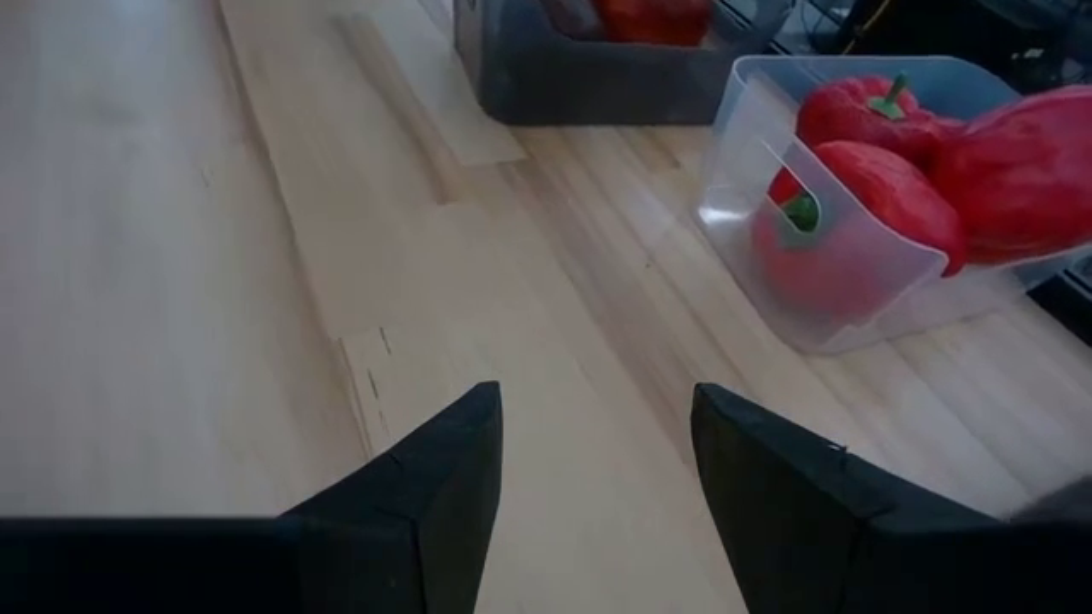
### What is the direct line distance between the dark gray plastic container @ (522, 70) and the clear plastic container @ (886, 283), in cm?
21.9

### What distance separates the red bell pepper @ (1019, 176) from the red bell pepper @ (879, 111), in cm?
7.4

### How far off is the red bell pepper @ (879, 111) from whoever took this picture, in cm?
29.0

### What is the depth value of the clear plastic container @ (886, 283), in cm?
23.2

